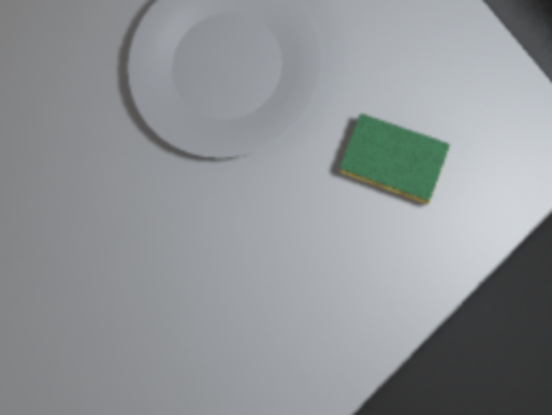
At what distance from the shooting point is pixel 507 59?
3.165 ft

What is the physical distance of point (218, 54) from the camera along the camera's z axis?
1.00 metres

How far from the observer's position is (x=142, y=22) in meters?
1.00

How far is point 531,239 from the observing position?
1809mm

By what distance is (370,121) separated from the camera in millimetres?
944
